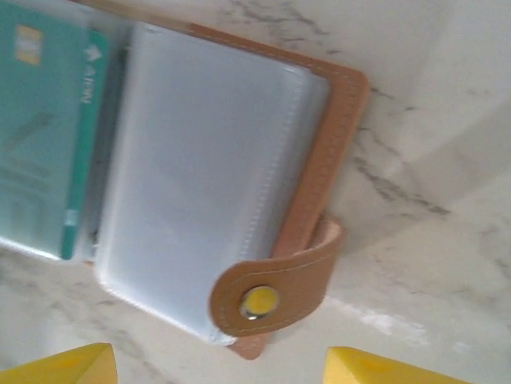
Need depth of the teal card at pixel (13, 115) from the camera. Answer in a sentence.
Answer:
The depth is 13.4 cm.
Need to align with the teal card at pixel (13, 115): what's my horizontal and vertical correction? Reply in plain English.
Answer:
7.3 cm to the left and 4.8 cm up to line up with the teal card at pixel (13, 115).
